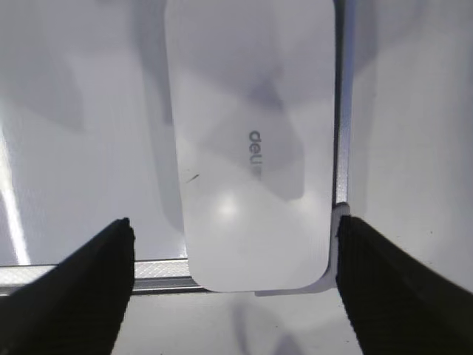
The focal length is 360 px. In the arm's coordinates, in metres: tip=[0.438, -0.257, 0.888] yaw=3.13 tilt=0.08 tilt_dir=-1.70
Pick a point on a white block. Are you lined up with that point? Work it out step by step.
White block: pixel (251, 133)
Spot straight below the gripper: (232, 199)
Offset right in the picture ~ 0.008 m
Offset up in the picture ~ 0.028 m
Picture right, in the arm's axes = (cos(yaw), sin(yaw)) = (cos(3.13), sin(3.13)) = (-1.000, 0.012)
Picture up, in the arm's axes = (-sin(yaw), cos(yaw)) = (-0.012, -1.000)
Move = offset right * picture right + offset up * picture up = 0.008 * (-1.000, 0.012) + 0.028 * (-0.012, -1.000) = (-0.008, -0.028) m
Target = tip + move = (0.438, -0.257) + (-0.008, -0.028) = (0.430, -0.285) m
Distance to move = sqrt((-0.008)**2 + (-0.028)**2) = 0.029 m
Lined up (within 0.02 m)? 0.029 >= 0.02, so no
